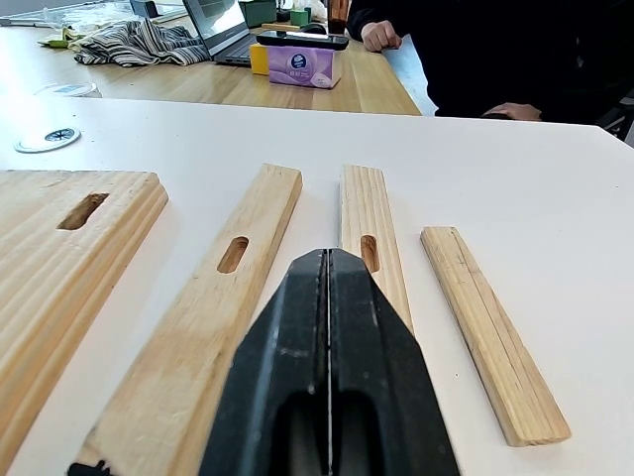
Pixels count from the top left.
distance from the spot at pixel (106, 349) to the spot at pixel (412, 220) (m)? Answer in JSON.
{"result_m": 0.213}
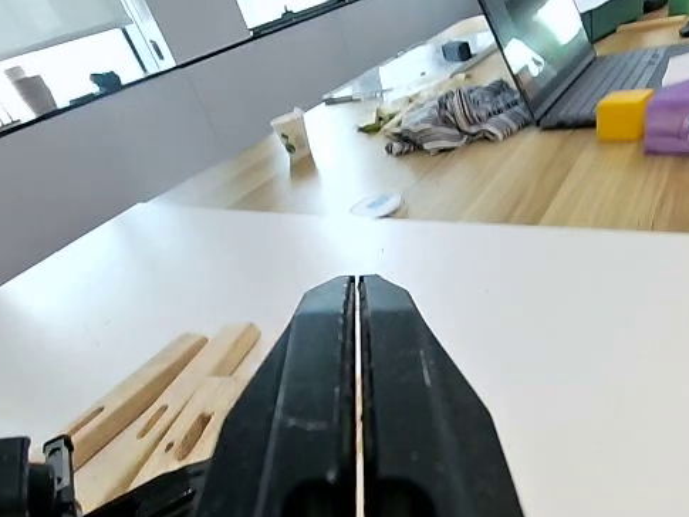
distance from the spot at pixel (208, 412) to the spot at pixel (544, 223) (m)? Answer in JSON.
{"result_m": 0.371}
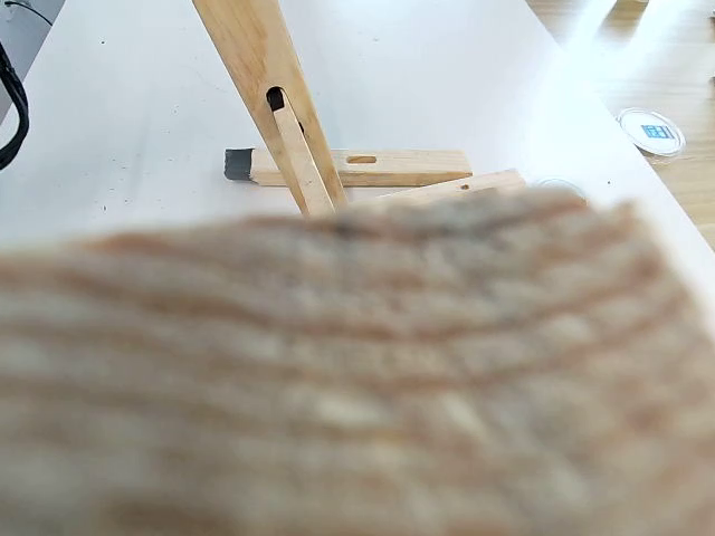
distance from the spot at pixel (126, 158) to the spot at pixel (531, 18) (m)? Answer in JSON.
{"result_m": 0.563}
